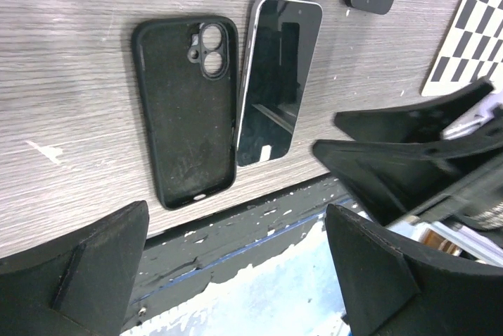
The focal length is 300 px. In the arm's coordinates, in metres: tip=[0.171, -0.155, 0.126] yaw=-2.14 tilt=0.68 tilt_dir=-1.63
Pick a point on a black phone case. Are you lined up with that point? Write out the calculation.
Black phone case: at (188, 96)
Going straight down, the gripper lands at: (153, 131)
Gap right in the image ~ 0.031 m
Gap up in the image ~ 0.020 m
Image right, in the arm's axes = (cos(yaw), sin(yaw)) = (cos(-2.14), sin(-2.14)) = (-0.539, -0.842)
Image up, in the arm's axes = (-sin(yaw), cos(yaw)) = (0.842, -0.539)
Move = gap right * image right + gap up * image up = 0.031 * (-0.539, -0.842) + 0.020 * (0.842, -0.539) = (0.000, -0.037) m
New position = tip + move = (0.171, -0.155) + (0.000, -0.037) = (0.171, -0.192) m
Length of the move = sqrt(0.000**2 + (-0.037)**2) = 0.037 m
Lined up (within 0.02 m)? 0.037 >= 0.02, so no
